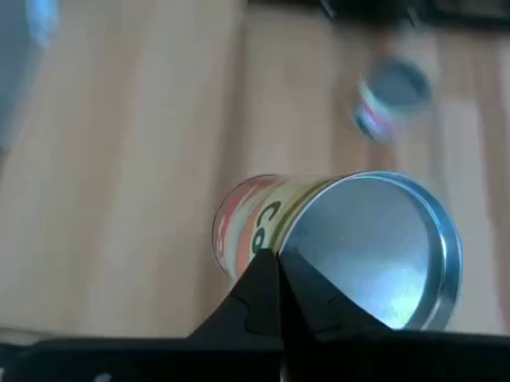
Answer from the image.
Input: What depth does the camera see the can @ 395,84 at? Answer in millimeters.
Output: 362
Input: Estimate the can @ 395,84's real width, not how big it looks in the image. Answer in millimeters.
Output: 57
